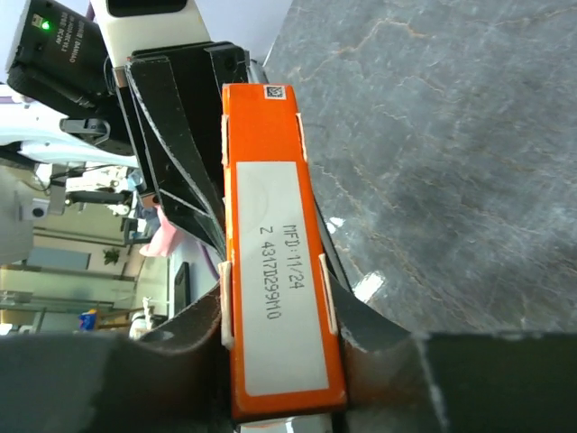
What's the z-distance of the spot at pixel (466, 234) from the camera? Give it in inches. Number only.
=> 8.8
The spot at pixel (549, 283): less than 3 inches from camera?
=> no
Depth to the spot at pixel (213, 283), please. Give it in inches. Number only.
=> 24.8
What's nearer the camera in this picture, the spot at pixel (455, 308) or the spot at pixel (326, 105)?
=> spot at pixel (455, 308)
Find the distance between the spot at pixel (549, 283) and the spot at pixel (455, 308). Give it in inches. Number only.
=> 2.2
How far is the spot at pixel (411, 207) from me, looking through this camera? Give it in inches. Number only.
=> 10.5
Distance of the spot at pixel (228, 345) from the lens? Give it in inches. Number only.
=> 3.0
